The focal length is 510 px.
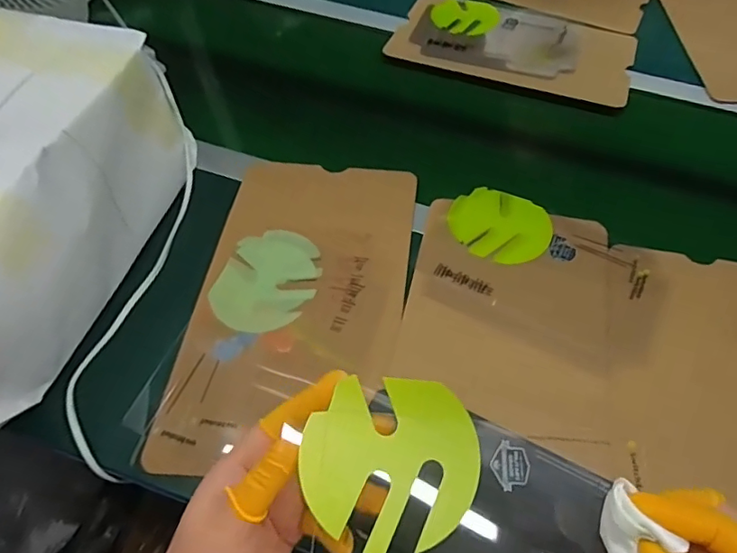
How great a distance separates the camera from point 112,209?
484 mm

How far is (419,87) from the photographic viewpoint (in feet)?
3.266

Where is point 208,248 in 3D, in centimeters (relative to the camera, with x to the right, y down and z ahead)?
(-15.2, -2.7, 53.4)

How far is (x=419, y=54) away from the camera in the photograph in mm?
702

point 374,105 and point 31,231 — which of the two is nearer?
point 31,231

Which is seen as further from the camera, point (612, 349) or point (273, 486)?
point (612, 349)

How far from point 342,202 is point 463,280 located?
0.156 meters

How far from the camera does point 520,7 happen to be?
2.542 feet

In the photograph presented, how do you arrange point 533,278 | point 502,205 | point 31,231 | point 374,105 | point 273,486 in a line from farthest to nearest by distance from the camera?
point 374,105, point 502,205, point 533,278, point 31,231, point 273,486

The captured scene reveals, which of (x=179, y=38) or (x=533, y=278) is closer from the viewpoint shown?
(x=533, y=278)

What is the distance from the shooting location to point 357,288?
49.7cm

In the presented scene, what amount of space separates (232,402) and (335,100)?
75.4cm

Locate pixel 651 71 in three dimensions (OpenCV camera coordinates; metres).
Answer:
(0.391, -0.283, 0.657)

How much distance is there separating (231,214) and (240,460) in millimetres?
307

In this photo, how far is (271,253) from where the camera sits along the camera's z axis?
0.522m

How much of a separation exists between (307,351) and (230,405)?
0.076 m

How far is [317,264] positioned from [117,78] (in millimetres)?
226

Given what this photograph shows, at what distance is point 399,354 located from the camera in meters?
0.454

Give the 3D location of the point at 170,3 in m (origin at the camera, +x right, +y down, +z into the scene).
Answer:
(-0.313, -0.445, 0.894)

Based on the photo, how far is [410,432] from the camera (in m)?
0.288

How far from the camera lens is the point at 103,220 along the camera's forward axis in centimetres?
47.6

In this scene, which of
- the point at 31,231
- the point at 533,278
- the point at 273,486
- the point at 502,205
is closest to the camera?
the point at 273,486

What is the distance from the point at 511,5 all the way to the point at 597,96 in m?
0.245
